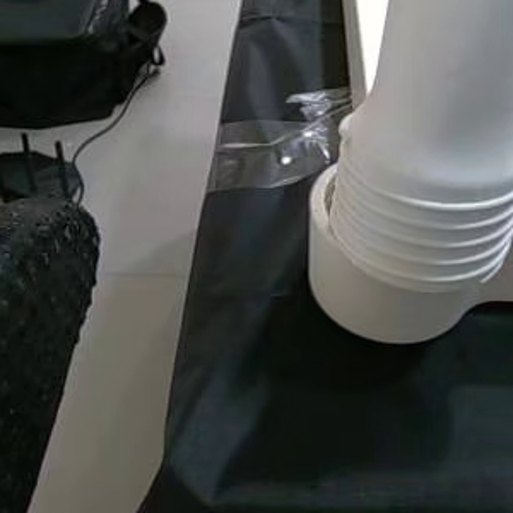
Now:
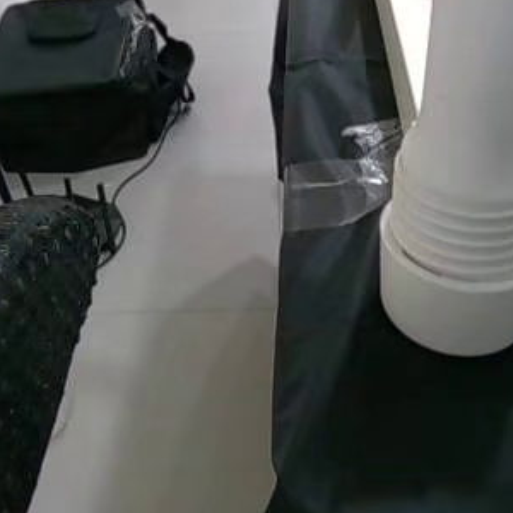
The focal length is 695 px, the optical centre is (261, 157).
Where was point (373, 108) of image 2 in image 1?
[324, 73]
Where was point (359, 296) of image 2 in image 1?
[283, 271]
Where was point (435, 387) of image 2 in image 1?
[348, 367]
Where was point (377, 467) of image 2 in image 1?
[275, 449]
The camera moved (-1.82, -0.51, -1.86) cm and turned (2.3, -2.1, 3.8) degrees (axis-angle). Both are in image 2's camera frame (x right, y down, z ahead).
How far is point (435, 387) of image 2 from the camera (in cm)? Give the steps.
Same point in image 1: (348, 367)
Lens distortion: small
Without the rotation = (348, 367) rotated by (-2.3, 2.1, -3.8) degrees = (390, 392)
Parallax in x = 390 − 435 = -45 px
Pixels from centre = 390 − 261 = 129 px
Depth = (focal length × move right − pixels from centre × move ahead) / parallax = (695 × (-1.82) − 129 × (-1.86)) / (-45) = (-1264.9 − (-239.94)) / (-45) = -1024.96 / (-45) = 22.8 cm
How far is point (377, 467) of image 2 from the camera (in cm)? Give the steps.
Same point in image 1: (275, 449)
Lens distortion: small
Without the rotation = (275, 449) rotated by (-2.3, 2.1, -3.8) degrees = (322, 481)
Parallax in x = 322 − 377 = -55 px
Pixels from centre = 322 − 261 = 61 px
Depth = (focal length × move right − pixels from centre × move ahead) / parallax = (695 × (-1.82) − 61 × (-1.86)) / (-55) = (-1264.9 − (-113.46)) / (-55) = -1151.44 / (-55) = 20.9 cm
